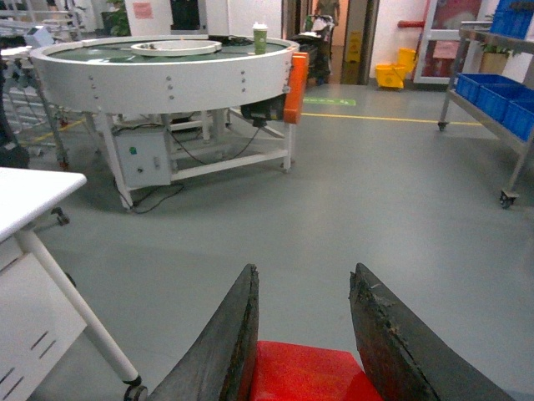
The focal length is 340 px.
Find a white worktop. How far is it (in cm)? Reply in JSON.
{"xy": [29, 196], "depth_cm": 66.4}
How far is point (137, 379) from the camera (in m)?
1.045
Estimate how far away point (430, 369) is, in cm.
6.3
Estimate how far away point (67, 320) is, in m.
0.854
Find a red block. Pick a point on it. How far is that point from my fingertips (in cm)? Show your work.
Where the fingertips would meet: at (301, 285), depth ≈ 10.1 cm
Red block: at (304, 378), depth ≈ 7.9 cm
Forward = object depth - fingertip depth = 7.9 - 10.1 = -2.2 cm
Right of the fingertips ≈ -0.1 cm
Down from the fingertips ≈ 1.7 cm
Straight-line distance = sqrt(forward^2 + right^2 + down^2) = sqrt((-2.2)^2 + (-0.1)^2 + 1.7^2) = 2.8 cm
